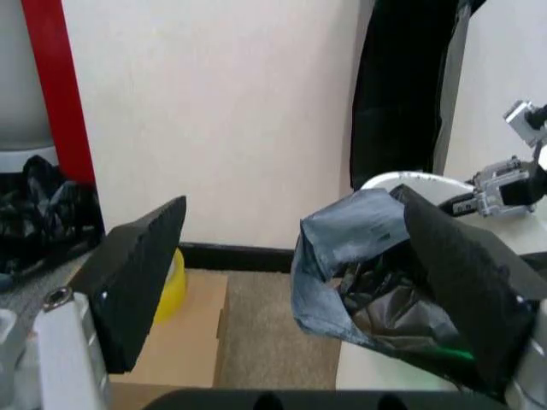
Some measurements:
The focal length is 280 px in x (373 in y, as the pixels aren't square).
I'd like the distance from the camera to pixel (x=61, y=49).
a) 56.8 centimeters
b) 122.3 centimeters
a)

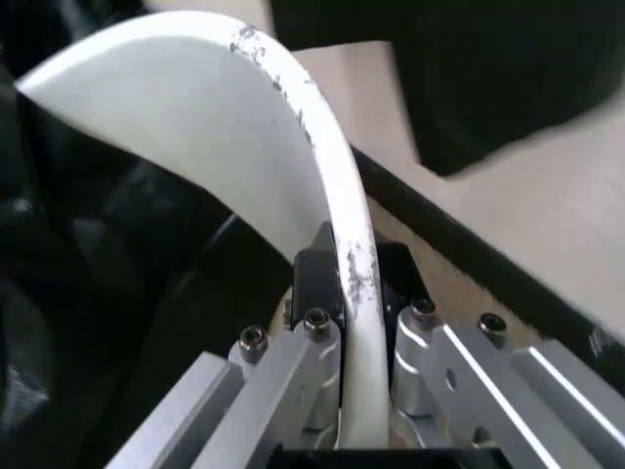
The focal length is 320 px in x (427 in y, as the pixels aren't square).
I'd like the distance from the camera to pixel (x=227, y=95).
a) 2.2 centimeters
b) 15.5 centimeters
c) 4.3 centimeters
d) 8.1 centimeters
b)

